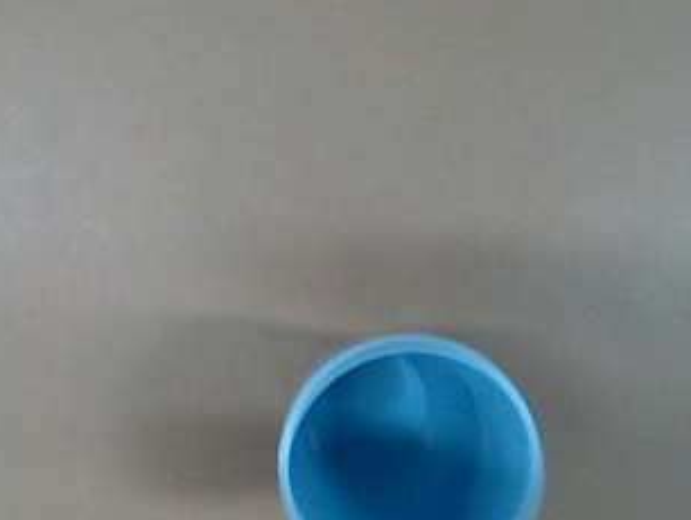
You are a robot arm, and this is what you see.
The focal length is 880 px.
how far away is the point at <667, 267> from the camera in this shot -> around 393 mm
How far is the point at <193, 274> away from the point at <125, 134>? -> around 65 mm
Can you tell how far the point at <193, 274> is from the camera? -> around 367 mm
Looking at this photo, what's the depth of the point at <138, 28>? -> around 362 mm
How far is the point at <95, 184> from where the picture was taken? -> around 361 mm
